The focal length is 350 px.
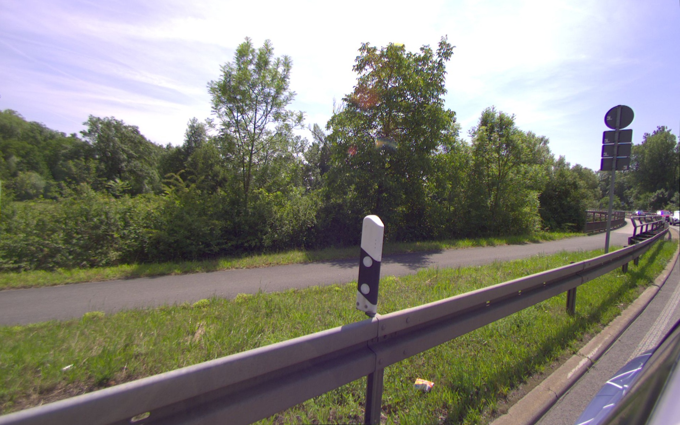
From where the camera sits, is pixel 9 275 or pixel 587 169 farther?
pixel 587 169

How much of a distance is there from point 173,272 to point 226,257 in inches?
59.5

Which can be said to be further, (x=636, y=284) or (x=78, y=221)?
(x=78, y=221)

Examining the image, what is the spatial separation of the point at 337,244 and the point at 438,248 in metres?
3.27

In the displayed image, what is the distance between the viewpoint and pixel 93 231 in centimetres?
843

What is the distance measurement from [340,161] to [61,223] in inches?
325

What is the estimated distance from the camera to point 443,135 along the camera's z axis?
12.9 metres

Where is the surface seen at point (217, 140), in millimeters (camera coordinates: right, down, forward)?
(-3572, -1987, 10698)

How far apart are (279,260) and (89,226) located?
467 centimetres

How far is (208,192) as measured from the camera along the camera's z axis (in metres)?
11.2

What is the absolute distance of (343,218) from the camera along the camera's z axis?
38.9 feet

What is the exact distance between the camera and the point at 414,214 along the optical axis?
1421cm

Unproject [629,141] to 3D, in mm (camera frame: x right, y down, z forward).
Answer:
(7355, -1604, 8790)

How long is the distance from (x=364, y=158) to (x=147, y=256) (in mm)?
6589

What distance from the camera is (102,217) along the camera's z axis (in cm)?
865

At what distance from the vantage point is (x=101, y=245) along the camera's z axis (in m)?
8.31

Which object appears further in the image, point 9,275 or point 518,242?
point 518,242

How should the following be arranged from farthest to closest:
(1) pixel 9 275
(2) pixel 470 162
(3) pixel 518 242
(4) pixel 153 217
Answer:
1. (2) pixel 470 162
2. (3) pixel 518 242
3. (4) pixel 153 217
4. (1) pixel 9 275

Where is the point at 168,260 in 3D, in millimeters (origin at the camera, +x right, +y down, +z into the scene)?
(-4399, 1320, 9257)

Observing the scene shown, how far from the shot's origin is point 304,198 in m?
11.8

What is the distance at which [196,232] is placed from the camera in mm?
8933

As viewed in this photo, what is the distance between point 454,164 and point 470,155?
213cm

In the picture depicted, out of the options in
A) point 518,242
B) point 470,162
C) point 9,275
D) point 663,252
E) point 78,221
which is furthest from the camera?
point 470,162
